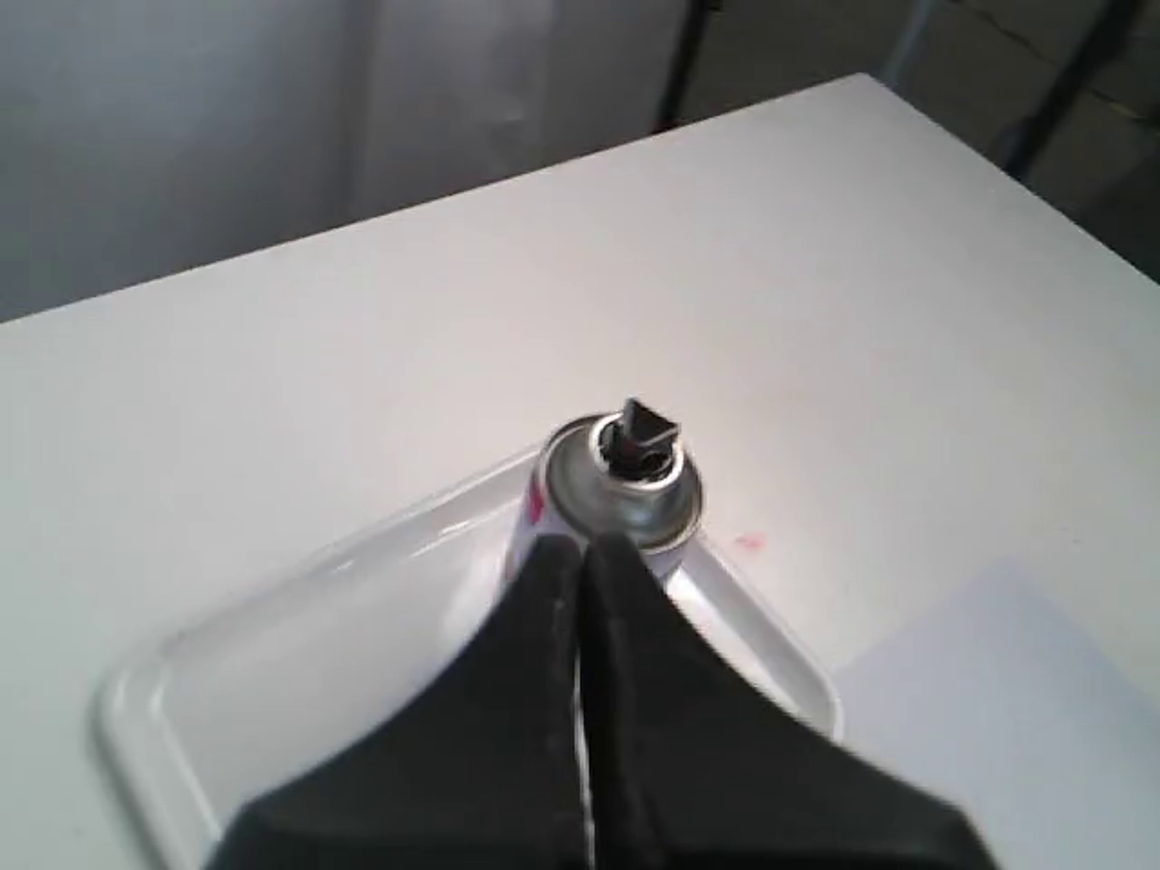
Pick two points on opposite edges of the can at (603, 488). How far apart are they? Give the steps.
Physical span ≈ 5.8 cm
Edges: (529, 487), (703, 490)
Span in pixels = √((703 - 529)² + (490 - 487)²) = 174 px
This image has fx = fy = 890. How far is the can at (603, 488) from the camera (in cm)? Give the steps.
Depth = focal length × physical span / span in pixels = 890 × 5.8 / 174 = 29.7 cm
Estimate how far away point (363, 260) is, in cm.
53.9
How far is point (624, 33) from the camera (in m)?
0.910
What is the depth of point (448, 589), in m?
0.410
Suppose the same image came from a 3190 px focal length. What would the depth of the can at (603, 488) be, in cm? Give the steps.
Depth = focal length × physical span / span in pixels = 3190 × 5.8 / 174 = 106.3 cm
